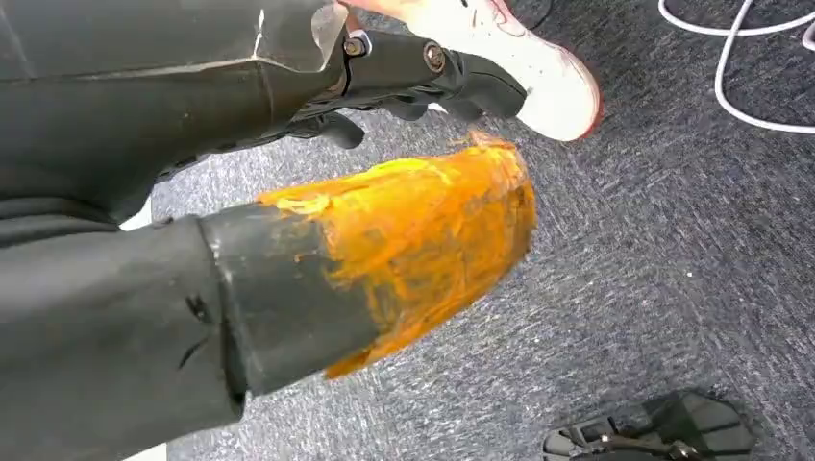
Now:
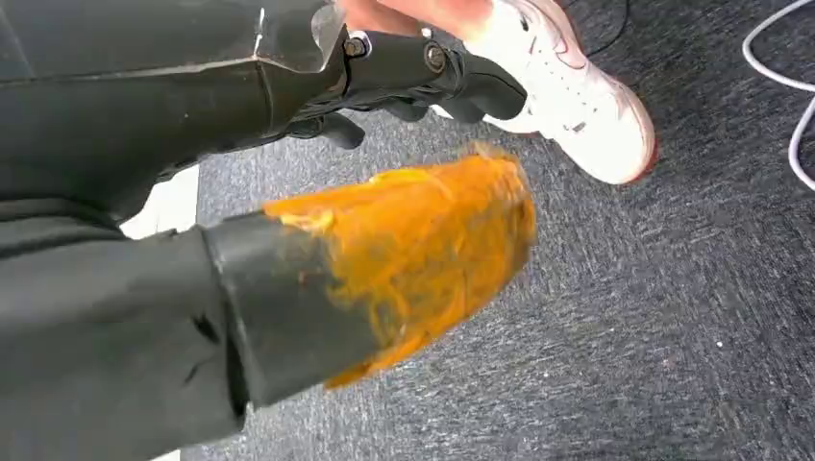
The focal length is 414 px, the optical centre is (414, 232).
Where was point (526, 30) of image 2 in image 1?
[465, 5]
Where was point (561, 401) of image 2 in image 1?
[556, 363]
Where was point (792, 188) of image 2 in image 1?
[724, 122]
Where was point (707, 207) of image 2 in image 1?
[655, 153]
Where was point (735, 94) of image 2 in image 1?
[661, 49]
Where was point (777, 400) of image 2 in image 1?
[749, 315]
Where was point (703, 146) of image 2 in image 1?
[641, 99]
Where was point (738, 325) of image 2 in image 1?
[702, 253]
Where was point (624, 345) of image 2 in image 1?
[604, 295]
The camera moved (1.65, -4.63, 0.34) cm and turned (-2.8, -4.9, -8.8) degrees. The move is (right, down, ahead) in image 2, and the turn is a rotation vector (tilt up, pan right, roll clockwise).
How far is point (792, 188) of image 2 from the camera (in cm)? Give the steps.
In image 1: (724, 122)
Lens distortion: small
Without the rotation = (724, 122) rotated by (2.8, 4.9, 8.8) degrees = (804, 147)
Disparity in y = 147 - 188 = -41 px
Pixels from centre = 147 - 232 = -85 px
Depth = (focal length * move down - pixels from centre * move ahead) / disparity = (414 * (-4.63) - (-85) * 0.34) / (-41) = (-1916.82 - (-28.9)) / (-41) = -1887.92 / (-41) = 46.0 cm
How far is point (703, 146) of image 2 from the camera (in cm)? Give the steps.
In image 1: (641, 99)
Lens distortion: small
Without the rotation = (641, 99) rotated by (2.8, 4.9, 8.8) degrees = (714, 110)
Disparity in y = 110 - 146 = -36 px
Pixels from centre = 110 - 232 = -122 px
Depth = (focal length * move down - pixels from centre * move ahead) / disparity = (414 * (-4.63) - (-122) * 0.34) / (-36) = (-1916.82 - (-41.48)) / (-36) = -1875.34 / (-36) = 52.1 cm
